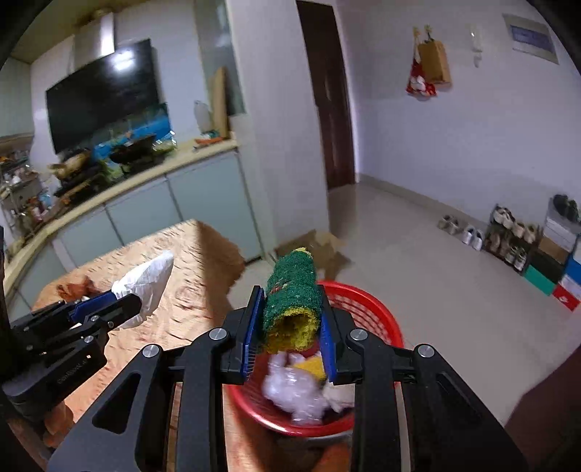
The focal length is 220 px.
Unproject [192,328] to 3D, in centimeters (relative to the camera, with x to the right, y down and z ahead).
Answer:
(-12.6, 11.8, 25.8)

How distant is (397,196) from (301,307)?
2.106m

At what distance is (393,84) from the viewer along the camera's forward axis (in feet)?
4.591

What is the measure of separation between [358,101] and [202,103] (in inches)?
57.36

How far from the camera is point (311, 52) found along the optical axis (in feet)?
4.879

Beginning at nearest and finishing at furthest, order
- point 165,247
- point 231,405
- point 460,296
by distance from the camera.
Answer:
point 231,405 < point 165,247 < point 460,296

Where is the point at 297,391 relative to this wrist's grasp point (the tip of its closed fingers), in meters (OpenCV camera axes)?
(0.010, 0.150, 0.098)

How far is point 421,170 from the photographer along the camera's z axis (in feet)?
5.268

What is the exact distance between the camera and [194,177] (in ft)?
3.285

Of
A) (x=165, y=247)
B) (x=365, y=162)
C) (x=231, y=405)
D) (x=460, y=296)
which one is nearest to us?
(x=231, y=405)

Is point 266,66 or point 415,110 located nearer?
point 266,66

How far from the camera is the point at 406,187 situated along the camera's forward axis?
1833 millimetres

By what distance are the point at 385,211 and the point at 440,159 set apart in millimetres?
654

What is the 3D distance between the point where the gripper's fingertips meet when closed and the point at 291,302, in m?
0.035

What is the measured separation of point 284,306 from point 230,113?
1154 mm

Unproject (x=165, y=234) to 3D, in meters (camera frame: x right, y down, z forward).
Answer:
(-0.311, -0.011, 0.503)

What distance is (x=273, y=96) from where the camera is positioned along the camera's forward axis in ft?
2.497

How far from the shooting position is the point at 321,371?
0.291m

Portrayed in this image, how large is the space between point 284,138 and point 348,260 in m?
0.802

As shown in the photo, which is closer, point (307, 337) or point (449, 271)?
point (307, 337)

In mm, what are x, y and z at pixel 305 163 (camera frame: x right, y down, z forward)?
(78, -336, 971)

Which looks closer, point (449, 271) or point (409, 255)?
point (449, 271)

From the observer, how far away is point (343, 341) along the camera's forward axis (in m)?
0.077

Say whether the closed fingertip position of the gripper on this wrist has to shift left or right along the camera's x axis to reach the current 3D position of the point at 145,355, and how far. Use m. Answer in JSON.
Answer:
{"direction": "left", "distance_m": 0.052}

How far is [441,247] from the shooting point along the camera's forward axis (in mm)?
1239

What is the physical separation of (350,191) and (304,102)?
4.695ft

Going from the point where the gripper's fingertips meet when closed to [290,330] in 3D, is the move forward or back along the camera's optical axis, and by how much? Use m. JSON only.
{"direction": "back", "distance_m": 0.025}
